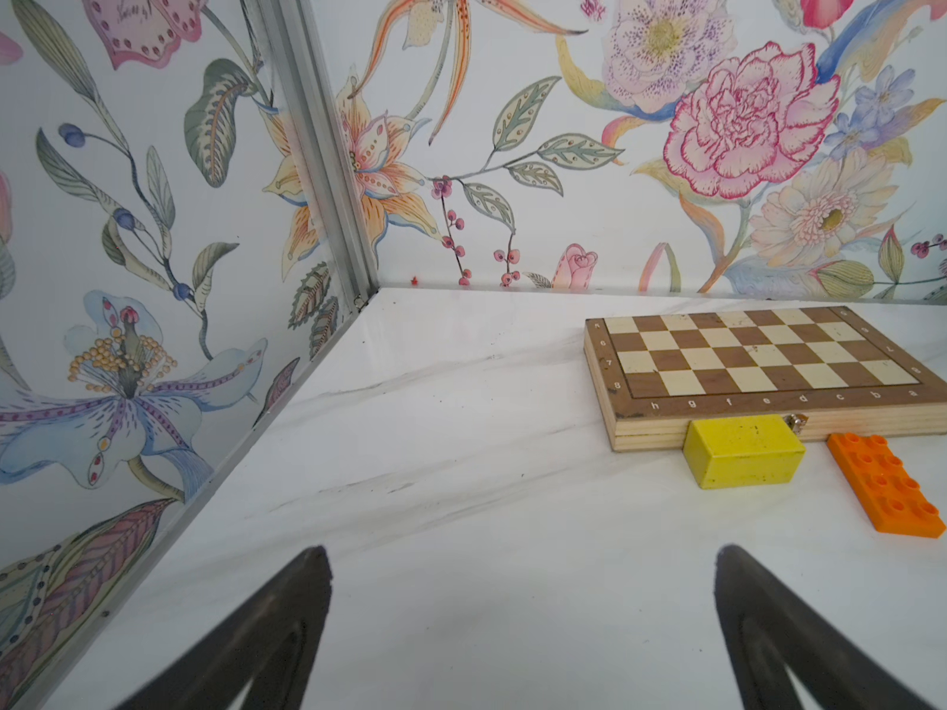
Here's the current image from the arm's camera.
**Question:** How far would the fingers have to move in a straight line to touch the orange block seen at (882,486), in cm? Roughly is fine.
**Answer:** 26 centimeters.

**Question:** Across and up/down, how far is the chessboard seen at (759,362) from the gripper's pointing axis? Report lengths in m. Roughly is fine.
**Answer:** 0.18 meters right; 0.06 meters down.

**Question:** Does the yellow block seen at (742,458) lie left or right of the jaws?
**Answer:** Right.

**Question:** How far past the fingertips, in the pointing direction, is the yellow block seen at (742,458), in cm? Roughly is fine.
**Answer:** 12 centimeters.

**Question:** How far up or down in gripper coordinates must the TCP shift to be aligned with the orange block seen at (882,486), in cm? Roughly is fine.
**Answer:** 9 centimeters down.

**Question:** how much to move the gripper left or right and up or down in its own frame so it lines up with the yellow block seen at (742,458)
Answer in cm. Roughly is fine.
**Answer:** 14 centimeters right; 8 centimeters down.

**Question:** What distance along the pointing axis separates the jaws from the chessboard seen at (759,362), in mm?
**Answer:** 204 millimeters.

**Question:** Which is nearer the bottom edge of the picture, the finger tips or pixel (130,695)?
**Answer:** Pixel (130,695).

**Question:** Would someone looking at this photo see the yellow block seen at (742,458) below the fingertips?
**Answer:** No.

